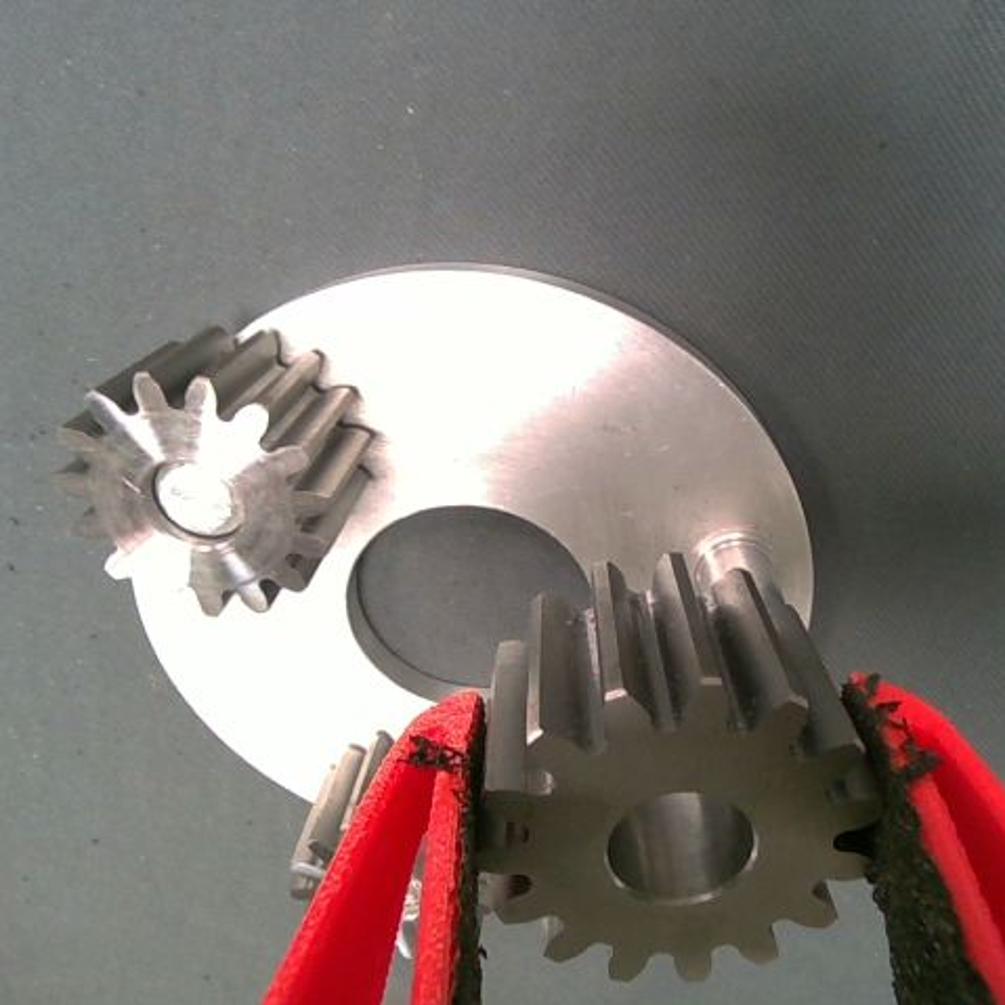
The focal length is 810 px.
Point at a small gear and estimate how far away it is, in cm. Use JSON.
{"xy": [221, 477], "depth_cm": 12.0}
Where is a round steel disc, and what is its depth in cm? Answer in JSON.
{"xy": [529, 399], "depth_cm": 14.4}
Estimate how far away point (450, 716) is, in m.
0.085
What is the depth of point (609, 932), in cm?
8.8
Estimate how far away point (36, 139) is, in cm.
13.1
